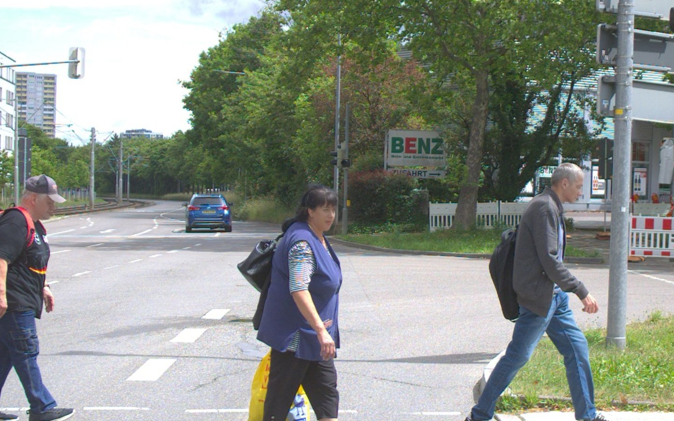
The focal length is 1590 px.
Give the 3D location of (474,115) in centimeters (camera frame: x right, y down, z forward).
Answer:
(452, -310, 5231)

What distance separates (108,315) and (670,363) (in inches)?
310

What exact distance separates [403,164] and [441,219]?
274cm

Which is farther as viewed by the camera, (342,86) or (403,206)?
(342,86)

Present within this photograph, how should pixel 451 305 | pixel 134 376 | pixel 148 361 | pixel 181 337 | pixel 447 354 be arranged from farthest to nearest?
pixel 451 305 → pixel 181 337 → pixel 447 354 → pixel 148 361 → pixel 134 376

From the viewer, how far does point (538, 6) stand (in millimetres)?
40038

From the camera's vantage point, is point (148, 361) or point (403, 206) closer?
point (148, 361)

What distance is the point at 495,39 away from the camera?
46914 mm

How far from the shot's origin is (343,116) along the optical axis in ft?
203

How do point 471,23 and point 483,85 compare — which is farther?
point 483,85

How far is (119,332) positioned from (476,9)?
3002 centimetres

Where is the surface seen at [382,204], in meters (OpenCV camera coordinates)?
(1.52, -0.21, 53.46)

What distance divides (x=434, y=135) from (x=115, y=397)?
4385 centimetres

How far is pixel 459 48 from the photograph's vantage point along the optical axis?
46612 mm

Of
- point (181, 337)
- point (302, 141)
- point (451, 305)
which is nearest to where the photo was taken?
point (181, 337)

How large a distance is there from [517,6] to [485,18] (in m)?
5.19

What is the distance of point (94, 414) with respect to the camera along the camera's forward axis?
10.9 metres

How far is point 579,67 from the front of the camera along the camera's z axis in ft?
142

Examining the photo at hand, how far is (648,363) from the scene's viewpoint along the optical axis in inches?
522

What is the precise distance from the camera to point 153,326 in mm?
17427

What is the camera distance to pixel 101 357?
47.1ft

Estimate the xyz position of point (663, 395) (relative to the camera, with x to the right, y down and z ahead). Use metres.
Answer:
(2.34, 1.32, 11.43)

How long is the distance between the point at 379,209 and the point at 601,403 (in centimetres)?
4369
